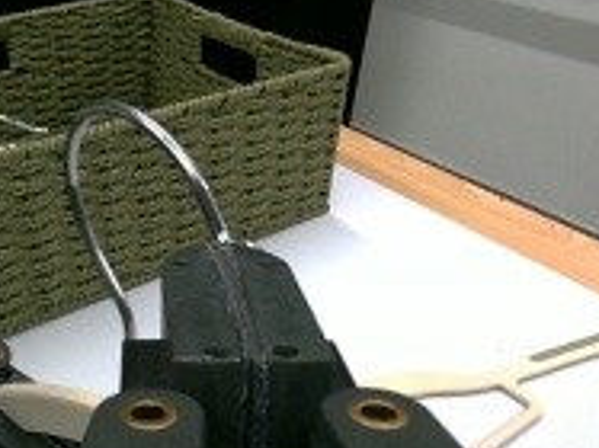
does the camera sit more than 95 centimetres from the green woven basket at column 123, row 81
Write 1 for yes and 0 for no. 0
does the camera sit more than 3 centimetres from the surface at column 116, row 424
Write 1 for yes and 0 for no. 1
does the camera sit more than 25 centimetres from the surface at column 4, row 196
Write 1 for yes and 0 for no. 1
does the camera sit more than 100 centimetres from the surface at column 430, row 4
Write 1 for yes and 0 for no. 1
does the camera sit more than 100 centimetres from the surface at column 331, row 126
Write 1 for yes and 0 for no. 0
